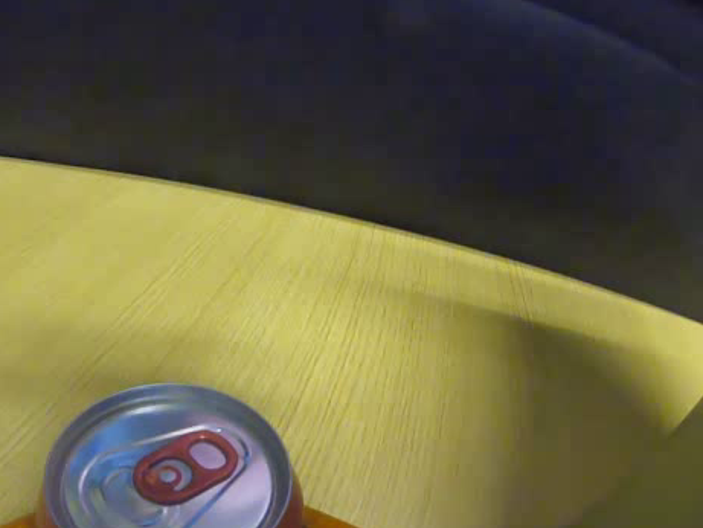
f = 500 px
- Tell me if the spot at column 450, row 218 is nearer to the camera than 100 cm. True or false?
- true
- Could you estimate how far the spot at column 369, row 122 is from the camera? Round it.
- 37 cm
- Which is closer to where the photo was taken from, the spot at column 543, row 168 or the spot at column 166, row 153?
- the spot at column 543, row 168
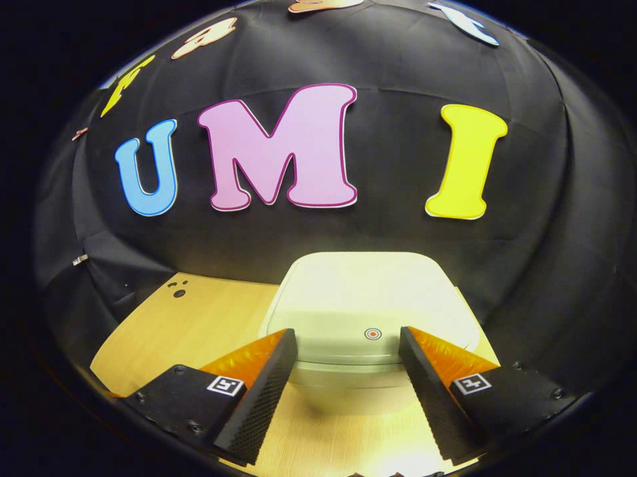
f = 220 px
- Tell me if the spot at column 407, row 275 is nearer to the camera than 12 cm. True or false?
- false
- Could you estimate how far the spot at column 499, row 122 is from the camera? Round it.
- 26 cm
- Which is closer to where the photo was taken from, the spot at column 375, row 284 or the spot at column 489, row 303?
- the spot at column 375, row 284
